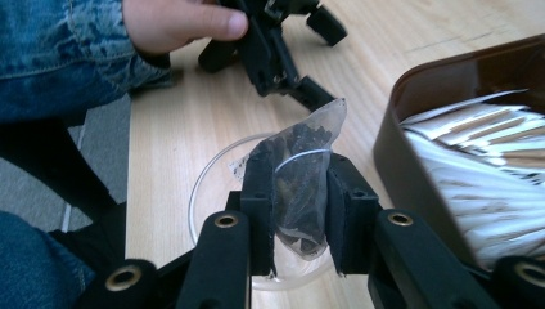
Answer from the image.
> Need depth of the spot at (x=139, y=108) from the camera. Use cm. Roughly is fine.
roughly 29 cm
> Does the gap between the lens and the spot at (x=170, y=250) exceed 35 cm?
no
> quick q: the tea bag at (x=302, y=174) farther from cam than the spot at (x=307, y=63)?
no
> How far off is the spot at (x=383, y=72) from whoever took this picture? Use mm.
roughly 272 mm
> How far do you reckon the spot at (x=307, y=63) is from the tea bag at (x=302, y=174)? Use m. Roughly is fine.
roughly 0.23 m
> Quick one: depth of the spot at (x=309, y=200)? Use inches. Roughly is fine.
roughly 4 in
